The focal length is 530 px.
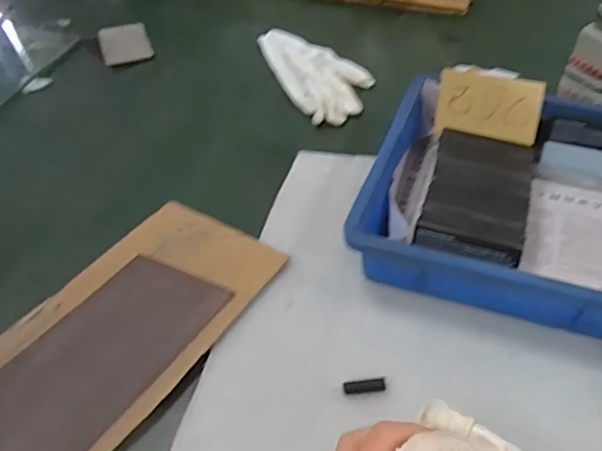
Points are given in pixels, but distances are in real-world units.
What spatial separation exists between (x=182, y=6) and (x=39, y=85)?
233 millimetres

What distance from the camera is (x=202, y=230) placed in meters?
0.48

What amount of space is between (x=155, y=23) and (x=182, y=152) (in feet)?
0.92

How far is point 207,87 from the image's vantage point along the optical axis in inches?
25.11

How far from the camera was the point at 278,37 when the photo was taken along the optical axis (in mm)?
682

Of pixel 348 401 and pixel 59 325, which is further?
pixel 59 325

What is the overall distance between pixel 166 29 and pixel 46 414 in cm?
51.7

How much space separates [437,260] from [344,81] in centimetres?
31.7

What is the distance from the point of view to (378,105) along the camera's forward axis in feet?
2.03

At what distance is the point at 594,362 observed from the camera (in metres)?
0.37

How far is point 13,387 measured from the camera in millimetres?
398

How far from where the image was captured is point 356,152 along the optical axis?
22.10 inches

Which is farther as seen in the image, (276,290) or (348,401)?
(276,290)

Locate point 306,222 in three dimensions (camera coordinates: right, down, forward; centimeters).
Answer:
(0.7, -0.3, 49.4)

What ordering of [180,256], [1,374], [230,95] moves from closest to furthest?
[1,374], [180,256], [230,95]

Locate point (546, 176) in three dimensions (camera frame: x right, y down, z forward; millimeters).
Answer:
(251, -50, 513)

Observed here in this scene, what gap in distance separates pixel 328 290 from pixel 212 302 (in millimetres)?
91

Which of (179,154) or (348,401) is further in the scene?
(179,154)

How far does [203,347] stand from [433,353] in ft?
0.56

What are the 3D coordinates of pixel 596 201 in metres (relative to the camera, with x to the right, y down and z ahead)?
(0.285, -0.024, 0.475)

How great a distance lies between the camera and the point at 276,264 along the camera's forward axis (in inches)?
18.00

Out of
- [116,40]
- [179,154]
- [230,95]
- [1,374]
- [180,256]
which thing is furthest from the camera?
[116,40]

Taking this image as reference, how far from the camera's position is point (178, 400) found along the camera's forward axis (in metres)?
0.39
